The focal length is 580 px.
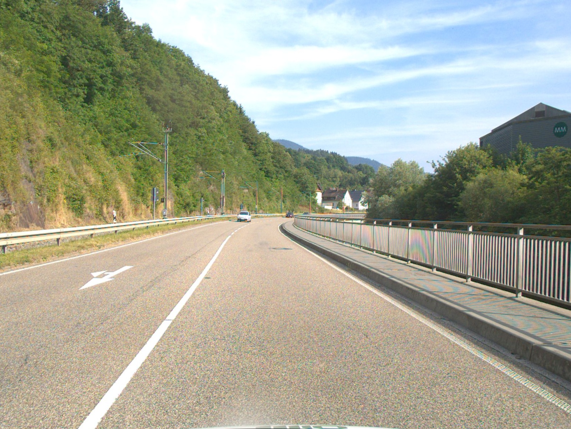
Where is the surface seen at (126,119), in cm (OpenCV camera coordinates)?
(-2151, -1217, 7745)

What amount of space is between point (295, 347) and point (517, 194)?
5642 cm

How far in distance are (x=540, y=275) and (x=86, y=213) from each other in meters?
48.2

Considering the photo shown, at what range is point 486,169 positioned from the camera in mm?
68679

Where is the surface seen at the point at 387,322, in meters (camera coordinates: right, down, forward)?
(1.46, 1.47, 8.29)

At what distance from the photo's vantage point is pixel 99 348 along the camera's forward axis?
625 centimetres

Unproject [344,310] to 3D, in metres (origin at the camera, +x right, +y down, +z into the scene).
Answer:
(0.93, 1.45, 9.22)

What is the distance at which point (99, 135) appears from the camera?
6210 cm

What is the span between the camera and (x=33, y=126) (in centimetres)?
4157

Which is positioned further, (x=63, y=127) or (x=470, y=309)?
(x=63, y=127)

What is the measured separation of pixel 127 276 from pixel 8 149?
94.1 feet

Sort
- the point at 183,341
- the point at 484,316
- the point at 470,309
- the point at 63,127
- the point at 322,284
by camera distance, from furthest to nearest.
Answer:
the point at 63,127
the point at 322,284
the point at 470,309
the point at 484,316
the point at 183,341

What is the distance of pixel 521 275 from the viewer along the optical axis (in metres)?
9.95

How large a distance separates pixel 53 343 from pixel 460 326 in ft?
17.3

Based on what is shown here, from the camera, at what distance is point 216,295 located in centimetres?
1053

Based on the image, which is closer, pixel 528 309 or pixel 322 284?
pixel 528 309

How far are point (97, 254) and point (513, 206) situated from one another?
158 feet

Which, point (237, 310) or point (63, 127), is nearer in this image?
point (237, 310)

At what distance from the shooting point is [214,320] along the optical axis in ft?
26.4

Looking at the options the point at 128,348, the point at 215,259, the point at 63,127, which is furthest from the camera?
the point at 63,127

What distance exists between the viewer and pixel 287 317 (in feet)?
27.9

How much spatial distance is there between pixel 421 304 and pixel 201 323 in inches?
164

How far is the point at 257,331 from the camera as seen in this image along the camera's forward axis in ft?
24.1
